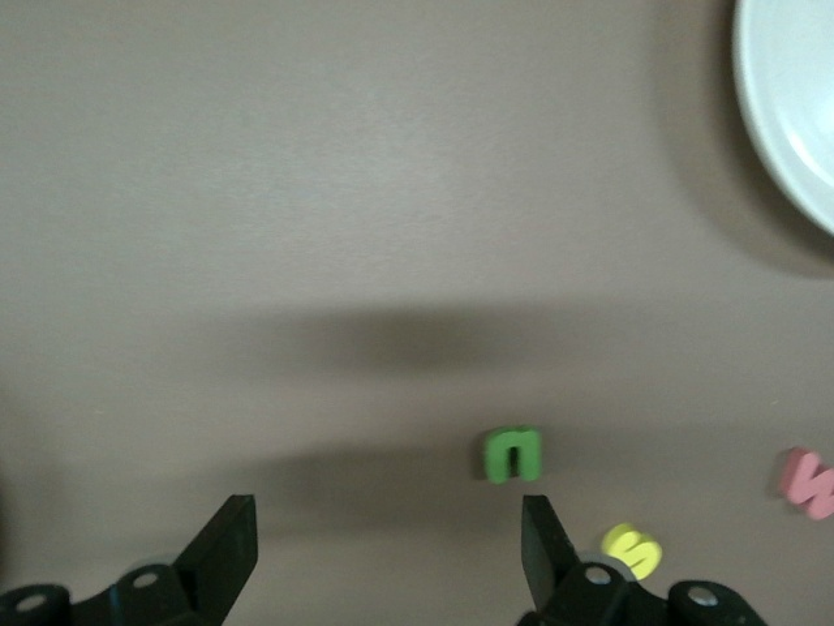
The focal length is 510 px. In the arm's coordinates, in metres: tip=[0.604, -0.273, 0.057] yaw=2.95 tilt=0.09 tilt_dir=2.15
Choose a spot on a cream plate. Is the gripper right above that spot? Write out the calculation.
Cream plate: pixel (782, 118)
Spot straight below the gripper: (389, 433)
Error right in the picture ≈ 0.172 m
Error up in the picture ≈ 0.136 m
Picture right, in the arm's axes = (cos(yaw), sin(yaw)) = (cos(2.95), sin(2.95)) = (-0.982, 0.190)
Picture up, in the arm's axes = (-sin(yaw), cos(yaw)) = (-0.190, -0.982)
Move = error right × picture right + error up × picture up = 0.172 × (-0.982, 0.190) + 0.136 × (-0.190, -0.982) = (-0.195, -0.101) m
New position = tip + move = (0.604, -0.273) + (-0.195, -0.101) = (0.409, -0.374) m
Distance to move = √((-0.195)² + (-0.101)²) = 0.220 m
Lined up (within 0.02 m)? 0.220 ≥ 0.02, so no
